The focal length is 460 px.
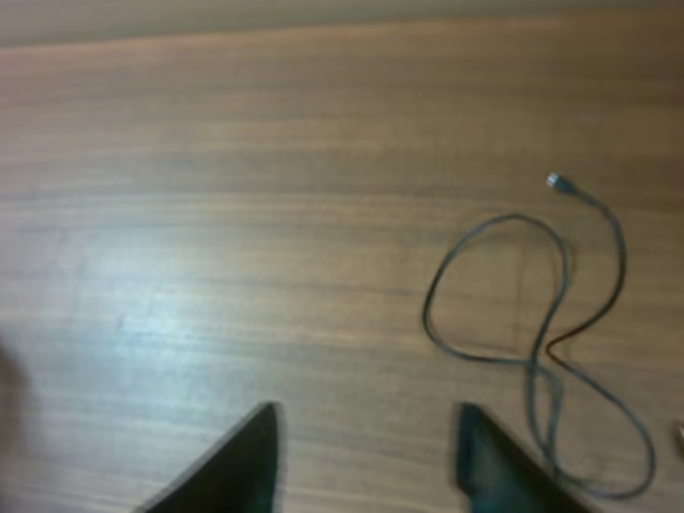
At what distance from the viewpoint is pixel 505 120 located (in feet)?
1.51

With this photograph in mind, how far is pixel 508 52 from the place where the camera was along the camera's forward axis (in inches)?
19.32

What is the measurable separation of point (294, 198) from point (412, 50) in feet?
0.72

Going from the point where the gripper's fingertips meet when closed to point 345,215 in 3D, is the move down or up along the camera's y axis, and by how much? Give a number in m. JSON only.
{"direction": "up", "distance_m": 0.075}

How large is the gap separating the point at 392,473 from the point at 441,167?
28.4 centimetres

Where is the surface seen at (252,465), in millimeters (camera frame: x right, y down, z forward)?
(-16, 37, 82)

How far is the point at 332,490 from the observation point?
0.37 meters

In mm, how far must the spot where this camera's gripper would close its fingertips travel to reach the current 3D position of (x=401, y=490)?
306

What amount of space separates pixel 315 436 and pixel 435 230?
8.35 inches

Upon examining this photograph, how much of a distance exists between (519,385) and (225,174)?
1.180 feet

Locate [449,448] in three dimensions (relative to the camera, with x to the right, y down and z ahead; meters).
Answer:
(0.086, 0.153, 0.362)

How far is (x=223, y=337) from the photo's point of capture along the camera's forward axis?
0.44 m

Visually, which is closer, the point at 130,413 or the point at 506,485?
the point at 506,485

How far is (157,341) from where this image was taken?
45.1 cm

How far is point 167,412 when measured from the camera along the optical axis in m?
0.42

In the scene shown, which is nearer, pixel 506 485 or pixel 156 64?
pixel 506 485

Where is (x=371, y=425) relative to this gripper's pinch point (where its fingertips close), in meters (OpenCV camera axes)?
(0.018, 0.105, 0.287)

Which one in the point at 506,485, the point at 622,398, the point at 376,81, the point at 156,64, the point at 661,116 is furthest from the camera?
the point at 156,64

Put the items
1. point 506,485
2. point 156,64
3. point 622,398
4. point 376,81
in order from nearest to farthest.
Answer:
point 506,485 → point 622,398 → point 376,81 → point 156,64

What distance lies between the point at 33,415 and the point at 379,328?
0.34m

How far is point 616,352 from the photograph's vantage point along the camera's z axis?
0.36 m

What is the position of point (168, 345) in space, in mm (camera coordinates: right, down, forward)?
(-162, 84, 447)

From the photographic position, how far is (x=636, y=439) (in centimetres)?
33.5

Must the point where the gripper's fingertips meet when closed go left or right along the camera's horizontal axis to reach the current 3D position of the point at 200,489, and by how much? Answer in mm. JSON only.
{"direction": "left", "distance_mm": 25}

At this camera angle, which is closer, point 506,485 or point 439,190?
point 506,485

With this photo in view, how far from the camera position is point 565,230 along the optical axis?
15.98 inches

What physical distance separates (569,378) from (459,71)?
0.33 meters
